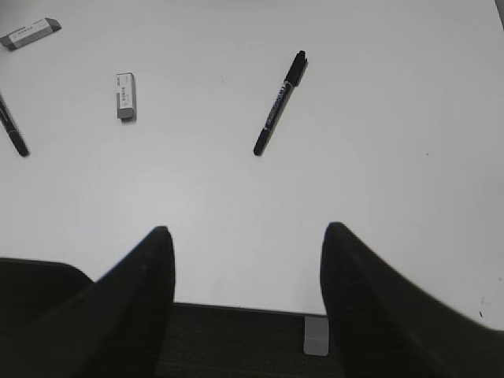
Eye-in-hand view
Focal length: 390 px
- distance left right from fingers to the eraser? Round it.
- 12 centimetres to the left
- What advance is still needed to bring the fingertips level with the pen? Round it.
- ~28 centimetres
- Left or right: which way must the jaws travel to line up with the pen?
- right
